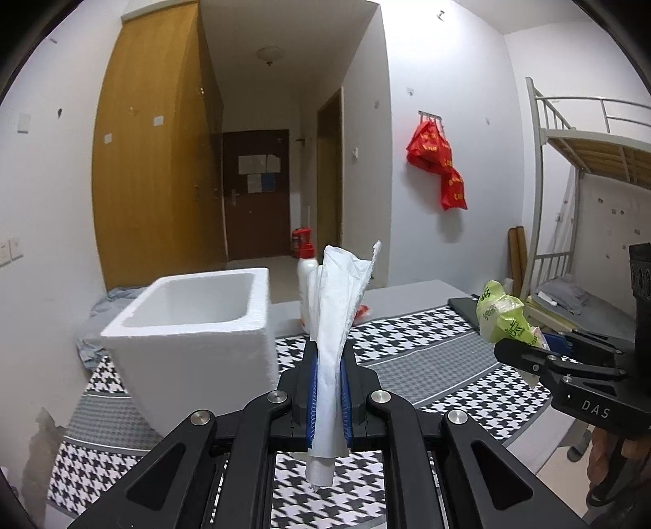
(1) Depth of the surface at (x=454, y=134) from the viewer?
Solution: 1374 millimetres
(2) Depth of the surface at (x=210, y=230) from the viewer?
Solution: 2392 millimetres
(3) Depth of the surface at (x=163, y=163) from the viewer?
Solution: 1044 millimetres
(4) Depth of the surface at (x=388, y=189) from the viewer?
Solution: 1428 millimetres
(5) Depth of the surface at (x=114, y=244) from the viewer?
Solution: 1084 millimetres
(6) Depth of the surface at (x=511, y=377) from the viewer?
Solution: 315 millimetres
